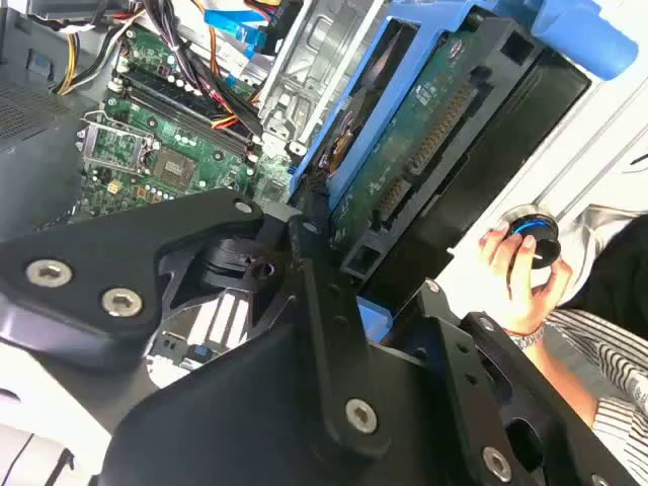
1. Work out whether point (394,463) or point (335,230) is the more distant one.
point (335,230)
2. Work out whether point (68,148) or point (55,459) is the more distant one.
point (55,459)
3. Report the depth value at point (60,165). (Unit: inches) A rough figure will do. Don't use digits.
sixteen inches
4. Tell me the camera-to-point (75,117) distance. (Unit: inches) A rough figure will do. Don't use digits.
fifteen inches
